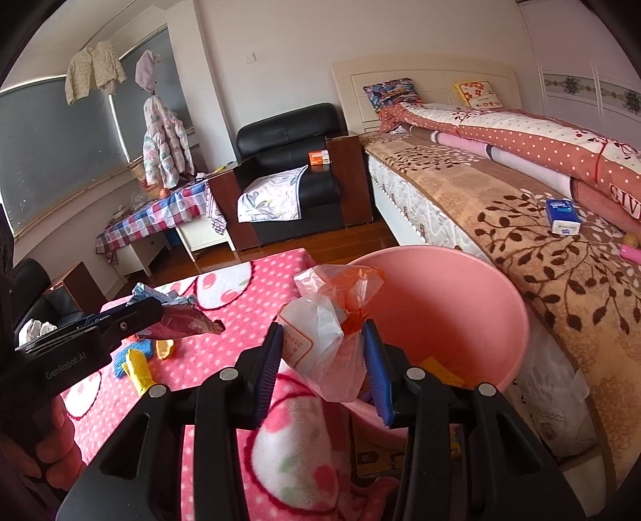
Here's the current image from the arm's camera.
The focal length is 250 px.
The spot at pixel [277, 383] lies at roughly 0.21 metres from the camera.
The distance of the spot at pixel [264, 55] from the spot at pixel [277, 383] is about 2.19 metres.
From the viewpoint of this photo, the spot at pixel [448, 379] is 0.31 metres away.
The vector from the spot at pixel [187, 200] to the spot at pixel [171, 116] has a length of 0.79 metres.
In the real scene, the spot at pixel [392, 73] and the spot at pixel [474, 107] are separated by 0.69 metres, point to point.
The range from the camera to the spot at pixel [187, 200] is 1.38 metres.
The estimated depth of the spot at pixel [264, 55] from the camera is 1.41 metres.
